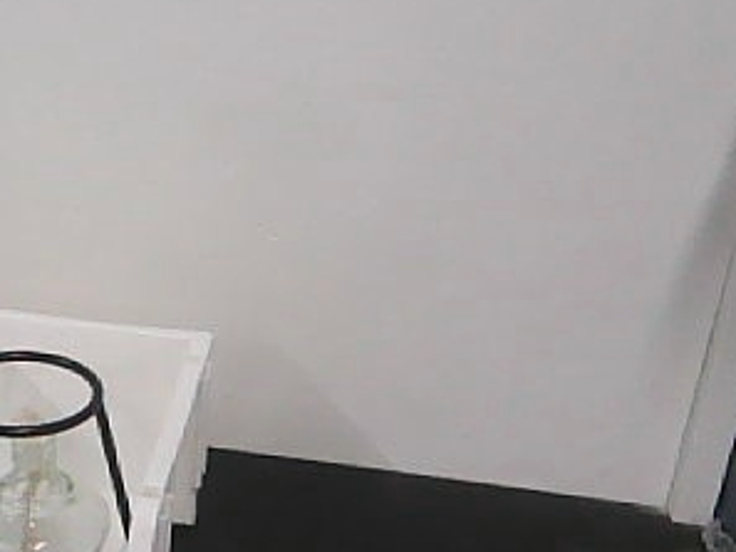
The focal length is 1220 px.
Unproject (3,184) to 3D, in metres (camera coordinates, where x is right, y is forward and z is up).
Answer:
(-0.220, 0.730, 0.056)

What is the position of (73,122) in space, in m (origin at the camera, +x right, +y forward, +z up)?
(-0.173, 0.714, 0.090)

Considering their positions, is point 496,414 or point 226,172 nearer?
point 226,172

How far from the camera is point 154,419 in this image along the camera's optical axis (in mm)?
695

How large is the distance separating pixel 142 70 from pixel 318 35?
10.3 centimetres

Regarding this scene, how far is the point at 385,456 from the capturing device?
0.789 meters

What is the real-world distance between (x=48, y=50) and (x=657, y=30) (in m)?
0.335

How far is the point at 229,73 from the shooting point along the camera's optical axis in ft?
2.293

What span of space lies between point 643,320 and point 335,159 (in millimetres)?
204

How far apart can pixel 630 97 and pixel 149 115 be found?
26.8 cm

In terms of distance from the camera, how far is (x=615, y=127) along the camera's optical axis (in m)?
0.703

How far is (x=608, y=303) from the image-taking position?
2.436ft

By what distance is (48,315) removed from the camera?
2.499 feet

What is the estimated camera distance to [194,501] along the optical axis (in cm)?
70.9

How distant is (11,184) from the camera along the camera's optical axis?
73.0cm

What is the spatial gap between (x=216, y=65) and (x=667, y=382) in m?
0.327

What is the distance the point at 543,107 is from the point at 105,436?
30.2cm

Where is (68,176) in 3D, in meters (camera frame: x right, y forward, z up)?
(-0.179, 0.727, 0.059)

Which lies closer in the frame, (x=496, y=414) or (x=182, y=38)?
(x=182, y=38)

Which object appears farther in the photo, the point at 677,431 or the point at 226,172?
the point at 677,431

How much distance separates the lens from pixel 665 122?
701mm
